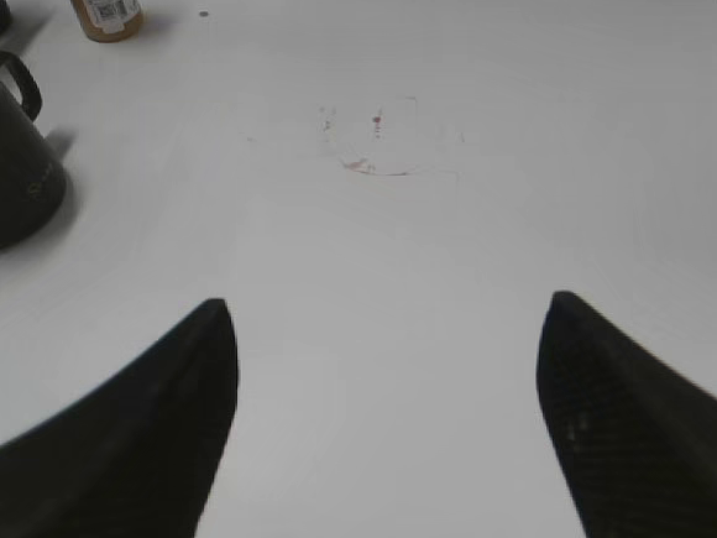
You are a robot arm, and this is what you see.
(1) Robot, how far forward along the tool axis is the handle from your fingertips in centimeters?
Solution: 33.2 cm.
(2) Should the hand be moved left or right to match up with the handle?
Solution: Left.
(3) left or right of the gripper, the black mug @ (31, 172)?
Solution: Left.
(4) Need depth of the black mug @ (31, 172) from the camera. I need it in centimeters.
Solution: 37.1 cm.
